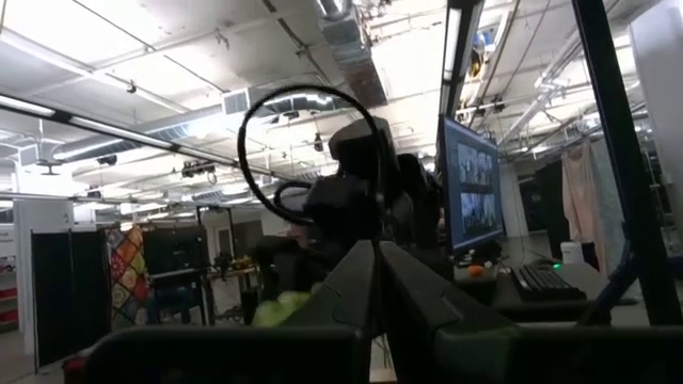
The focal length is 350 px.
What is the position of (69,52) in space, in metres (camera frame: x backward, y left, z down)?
(-2.892, 2.322, -1.204)

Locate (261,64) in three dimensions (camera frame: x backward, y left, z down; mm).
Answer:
(-3479, 833, -1318)

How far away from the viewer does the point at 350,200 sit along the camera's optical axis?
0.874ft

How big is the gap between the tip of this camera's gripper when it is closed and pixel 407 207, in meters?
0.258

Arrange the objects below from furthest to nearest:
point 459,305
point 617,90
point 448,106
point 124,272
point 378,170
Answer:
point 124,272 → point 448,106 → point 617,90 → point 378,170 → point 459,305

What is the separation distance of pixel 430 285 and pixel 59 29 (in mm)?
3640

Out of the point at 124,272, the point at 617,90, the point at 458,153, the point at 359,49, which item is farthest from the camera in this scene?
the point at 124,272

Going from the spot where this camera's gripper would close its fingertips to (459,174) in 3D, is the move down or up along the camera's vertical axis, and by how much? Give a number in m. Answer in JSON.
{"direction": "up", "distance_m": 0.083}

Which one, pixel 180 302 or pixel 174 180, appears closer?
pixel 180 302

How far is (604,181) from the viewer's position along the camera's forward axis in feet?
11.007

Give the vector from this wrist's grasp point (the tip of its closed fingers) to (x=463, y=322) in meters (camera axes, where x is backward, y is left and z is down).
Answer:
(0.051, -0.010, 0.003)

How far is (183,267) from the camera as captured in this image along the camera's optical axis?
3799mm

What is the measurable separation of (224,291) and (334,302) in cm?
466.1

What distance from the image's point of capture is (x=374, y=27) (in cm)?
302.7

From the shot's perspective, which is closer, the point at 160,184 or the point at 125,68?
the point at 125,68

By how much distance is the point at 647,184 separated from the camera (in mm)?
571

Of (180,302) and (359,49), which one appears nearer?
(359,49)

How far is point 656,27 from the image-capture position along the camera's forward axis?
127.15 inches

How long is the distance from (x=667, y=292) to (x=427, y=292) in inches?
28.31

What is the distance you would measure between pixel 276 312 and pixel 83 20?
3342 mm

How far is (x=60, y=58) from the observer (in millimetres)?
2906

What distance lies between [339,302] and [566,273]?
134.3cm

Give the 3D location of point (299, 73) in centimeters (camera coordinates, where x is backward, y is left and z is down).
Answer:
(-370.3, 48.5, -130.9)

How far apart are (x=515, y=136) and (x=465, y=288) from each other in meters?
4.462

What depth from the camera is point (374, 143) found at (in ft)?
1.045

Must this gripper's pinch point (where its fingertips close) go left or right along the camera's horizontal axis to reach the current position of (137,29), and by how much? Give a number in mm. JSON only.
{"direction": "left", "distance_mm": 1686}

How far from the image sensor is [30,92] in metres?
3.262
